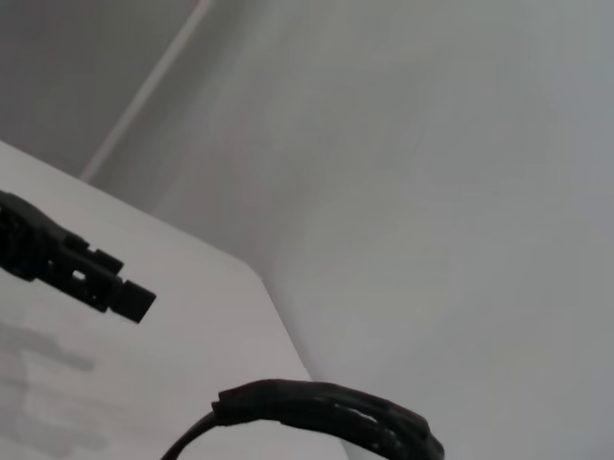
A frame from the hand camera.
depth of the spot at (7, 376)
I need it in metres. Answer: Its depth is about 0.333 metres.
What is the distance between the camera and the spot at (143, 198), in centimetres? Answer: Approximately 118.2 centimetres.
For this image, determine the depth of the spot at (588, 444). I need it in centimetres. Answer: It's 41.6 centimetres away.
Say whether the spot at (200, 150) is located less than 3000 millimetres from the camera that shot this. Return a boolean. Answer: true
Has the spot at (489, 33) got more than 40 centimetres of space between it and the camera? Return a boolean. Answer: true
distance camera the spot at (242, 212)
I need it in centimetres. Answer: Looks like 87.9 centimetres.
